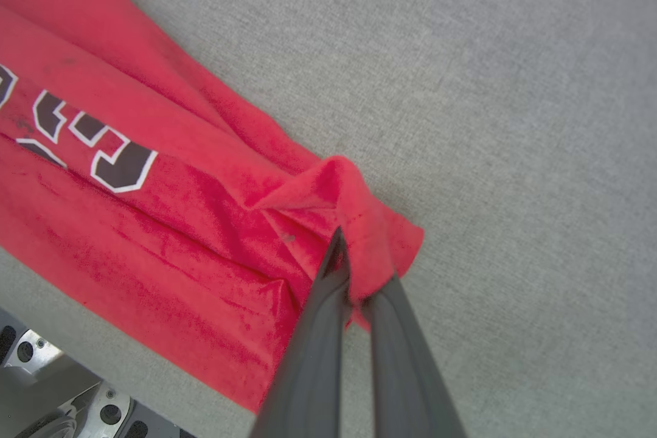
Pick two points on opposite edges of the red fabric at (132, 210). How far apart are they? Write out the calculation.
True size ≈ 15.0 cm
Endpoints: (71, 296), (223, 85)
Size in pixels = √((223 − 71)² + (296 − 85)²) = 260 px
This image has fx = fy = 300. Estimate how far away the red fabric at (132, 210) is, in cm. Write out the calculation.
Distance from the camera = focal length × true size ÷ size in pixels = 300 × 15.0 ÷ 260 = 17.3 cm
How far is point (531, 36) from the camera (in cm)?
17.1
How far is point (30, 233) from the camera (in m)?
0.17
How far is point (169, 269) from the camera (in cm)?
16.1
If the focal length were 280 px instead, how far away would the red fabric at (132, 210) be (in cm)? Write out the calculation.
Distance from the camera = focal length × true size ÷ size in pixels = 280 × 15.0 ÷ 260 = 16.2 cm
